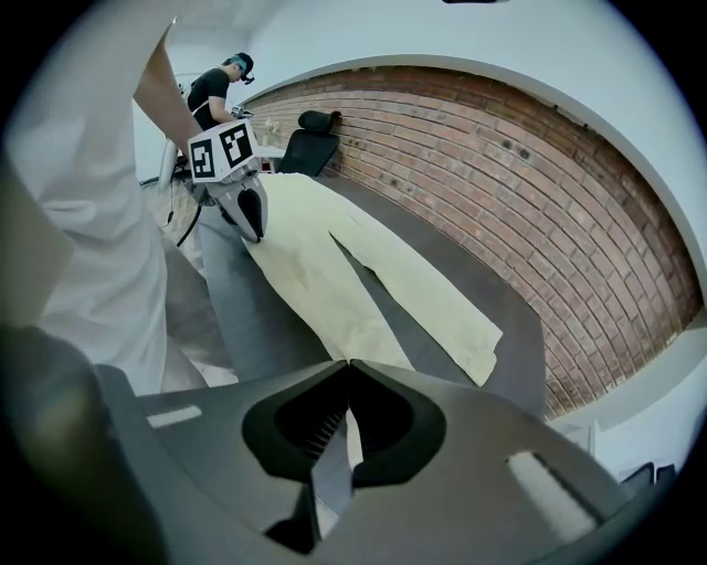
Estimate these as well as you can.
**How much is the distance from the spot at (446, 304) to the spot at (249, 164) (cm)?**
44.6 cm or so.

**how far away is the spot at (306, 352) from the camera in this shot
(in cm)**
Depth: 19.2 cm.

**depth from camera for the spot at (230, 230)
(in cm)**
Estimated at 31.6 cm.

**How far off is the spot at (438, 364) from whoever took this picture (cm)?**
Close to 22.2 cm.

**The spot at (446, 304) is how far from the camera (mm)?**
The spot at (446, 304) sits about 325 mm away.

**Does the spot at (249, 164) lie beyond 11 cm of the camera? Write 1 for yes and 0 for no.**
1

